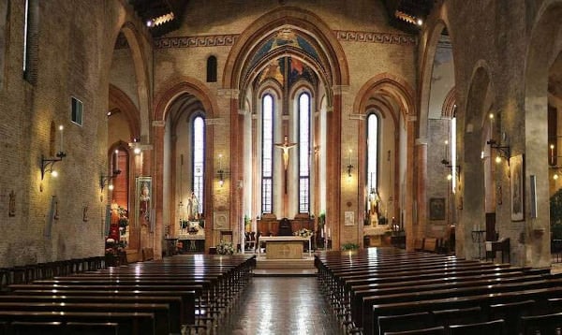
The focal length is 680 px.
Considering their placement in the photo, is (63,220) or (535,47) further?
(63,220)

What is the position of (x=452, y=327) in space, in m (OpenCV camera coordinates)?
(1.44, 1.33, 5.66)

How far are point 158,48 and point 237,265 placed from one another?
16.8 metres

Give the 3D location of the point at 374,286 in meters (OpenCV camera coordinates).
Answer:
(1.36, 1.75, 9.91)

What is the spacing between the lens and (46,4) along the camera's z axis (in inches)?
707

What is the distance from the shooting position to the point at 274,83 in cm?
4259

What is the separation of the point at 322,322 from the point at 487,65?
10.9 meters

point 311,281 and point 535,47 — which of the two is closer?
point 535,47

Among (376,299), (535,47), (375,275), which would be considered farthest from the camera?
(535,47)

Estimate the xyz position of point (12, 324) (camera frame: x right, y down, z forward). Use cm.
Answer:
(-249, 146, 629)

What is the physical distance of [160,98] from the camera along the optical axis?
31.6 m

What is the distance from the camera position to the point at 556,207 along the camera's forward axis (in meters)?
24.4

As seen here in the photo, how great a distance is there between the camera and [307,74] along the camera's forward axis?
41844 mm

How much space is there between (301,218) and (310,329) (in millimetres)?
30458

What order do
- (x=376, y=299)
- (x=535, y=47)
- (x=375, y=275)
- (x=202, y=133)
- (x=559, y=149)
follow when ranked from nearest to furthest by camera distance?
1. (x=376, y=299)
2. (x=375, y=275)
3. (x=535, y=47)
4. (x=559, y=149)
5. (x=202, y=133)

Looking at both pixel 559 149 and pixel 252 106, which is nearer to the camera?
pixel 559 149

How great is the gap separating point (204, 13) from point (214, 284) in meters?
21.5

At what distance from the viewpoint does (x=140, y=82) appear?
30.7 metres

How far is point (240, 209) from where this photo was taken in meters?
32.8

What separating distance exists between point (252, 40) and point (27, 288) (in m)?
23.5

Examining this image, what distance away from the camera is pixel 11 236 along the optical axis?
1576cm

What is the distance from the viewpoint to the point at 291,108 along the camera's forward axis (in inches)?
1692

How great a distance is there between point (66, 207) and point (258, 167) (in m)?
23.8
